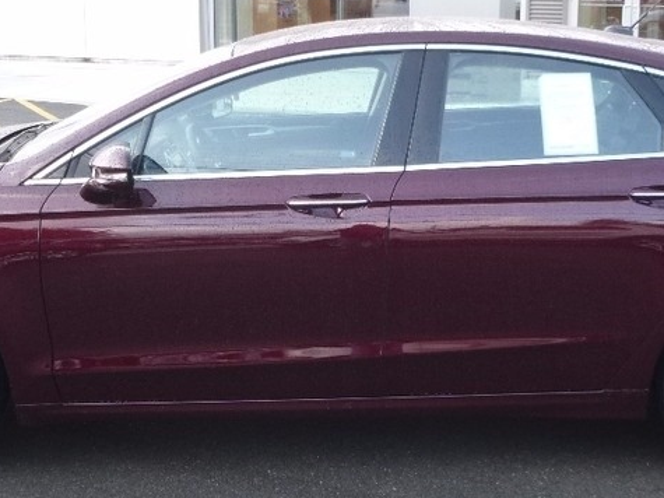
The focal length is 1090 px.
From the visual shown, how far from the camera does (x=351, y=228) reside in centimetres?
374

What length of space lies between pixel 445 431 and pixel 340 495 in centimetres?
69

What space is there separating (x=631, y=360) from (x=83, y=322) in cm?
193

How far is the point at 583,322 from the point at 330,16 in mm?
14587

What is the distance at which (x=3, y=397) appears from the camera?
4081 mm

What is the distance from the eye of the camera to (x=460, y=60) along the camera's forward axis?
3.91 m

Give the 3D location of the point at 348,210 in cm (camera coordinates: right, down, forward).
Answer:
(6, -13, 375)

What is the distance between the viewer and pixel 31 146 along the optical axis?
13.6ft

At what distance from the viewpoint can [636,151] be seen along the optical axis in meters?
3.83

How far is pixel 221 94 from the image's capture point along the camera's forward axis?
3.93m

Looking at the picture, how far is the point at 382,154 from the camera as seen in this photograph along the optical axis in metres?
3.83

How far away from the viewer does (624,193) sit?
12.3 feet

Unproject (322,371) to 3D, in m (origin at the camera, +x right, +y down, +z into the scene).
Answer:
(-0.03, 0.43, 3.90)

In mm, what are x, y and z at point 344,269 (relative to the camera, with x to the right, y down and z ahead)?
(44, 67, 3766)

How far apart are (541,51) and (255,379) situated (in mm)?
1564

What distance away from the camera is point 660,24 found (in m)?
15.7

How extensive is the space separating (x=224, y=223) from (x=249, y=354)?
18.8 inches

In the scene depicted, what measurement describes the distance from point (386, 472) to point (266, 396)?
54 cm
